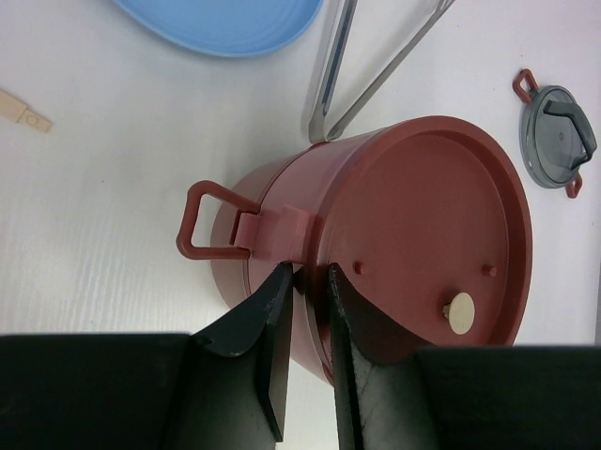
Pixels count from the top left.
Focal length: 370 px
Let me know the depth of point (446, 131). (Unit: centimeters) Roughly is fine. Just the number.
17

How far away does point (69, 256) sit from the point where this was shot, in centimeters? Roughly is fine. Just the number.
24

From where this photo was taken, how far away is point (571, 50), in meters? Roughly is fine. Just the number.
0.55

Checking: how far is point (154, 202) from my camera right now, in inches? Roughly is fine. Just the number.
10

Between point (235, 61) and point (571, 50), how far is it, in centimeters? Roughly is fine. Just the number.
55

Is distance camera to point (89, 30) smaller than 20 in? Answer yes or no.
yes

